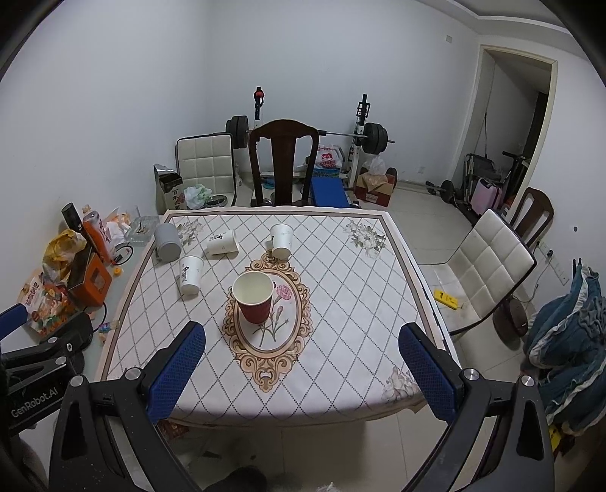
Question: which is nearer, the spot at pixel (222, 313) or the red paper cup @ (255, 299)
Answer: red paper cup @ (255, 299)

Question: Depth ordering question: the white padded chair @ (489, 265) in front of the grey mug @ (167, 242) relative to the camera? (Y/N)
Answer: N

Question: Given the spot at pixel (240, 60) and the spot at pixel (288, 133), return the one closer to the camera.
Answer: spot at pixel (288, 133)

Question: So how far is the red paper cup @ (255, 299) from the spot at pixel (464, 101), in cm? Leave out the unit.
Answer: 322.0

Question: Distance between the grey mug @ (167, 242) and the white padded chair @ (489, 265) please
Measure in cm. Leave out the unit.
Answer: 131.5

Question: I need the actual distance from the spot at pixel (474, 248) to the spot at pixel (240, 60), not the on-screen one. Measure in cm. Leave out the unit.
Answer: 242.7

